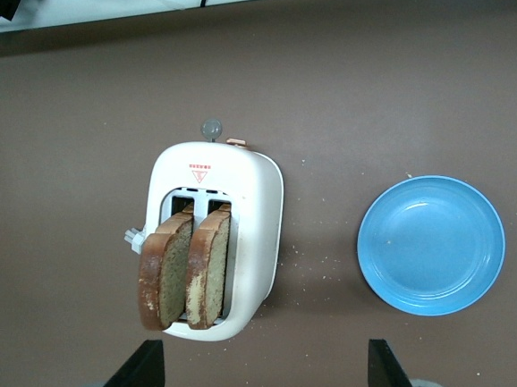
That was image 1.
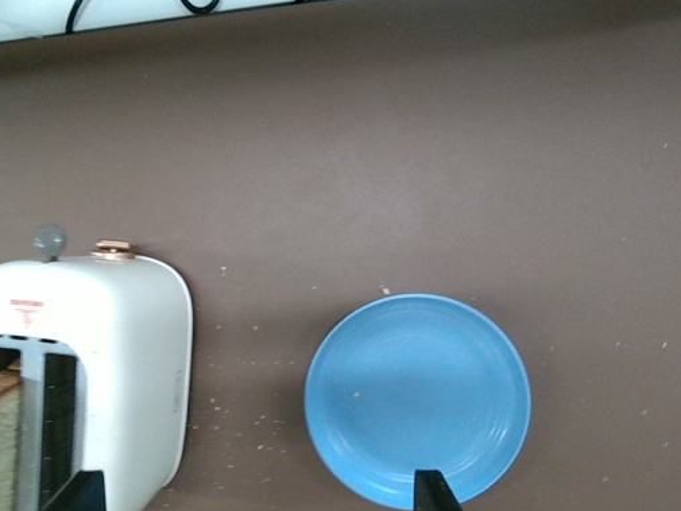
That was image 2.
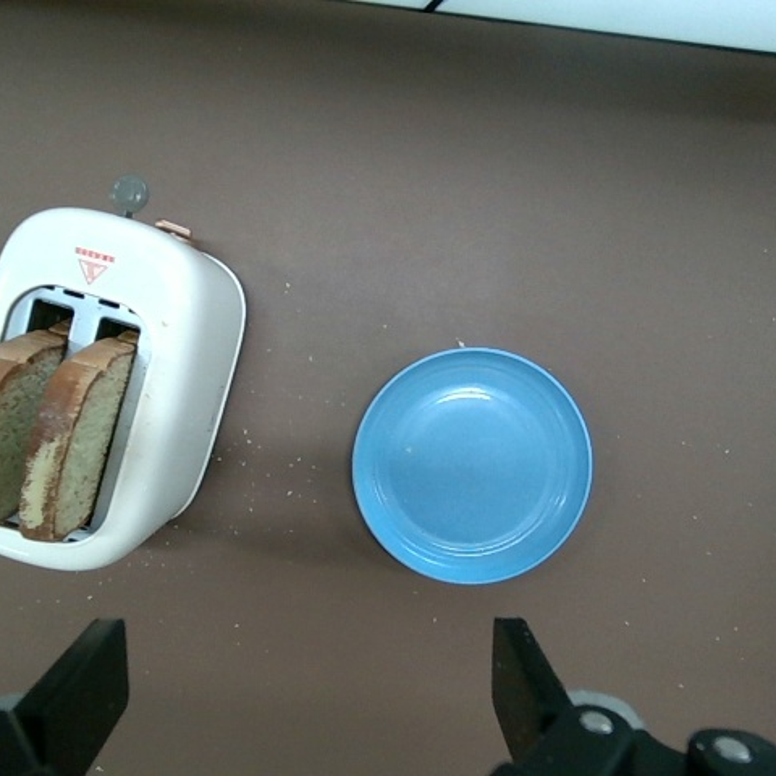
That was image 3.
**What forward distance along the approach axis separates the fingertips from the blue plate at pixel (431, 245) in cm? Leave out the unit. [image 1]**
33.1

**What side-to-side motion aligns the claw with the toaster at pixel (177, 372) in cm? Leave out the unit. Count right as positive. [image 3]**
-9.5

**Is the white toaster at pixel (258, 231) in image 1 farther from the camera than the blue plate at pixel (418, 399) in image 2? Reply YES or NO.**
NO

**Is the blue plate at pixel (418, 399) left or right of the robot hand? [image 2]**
right

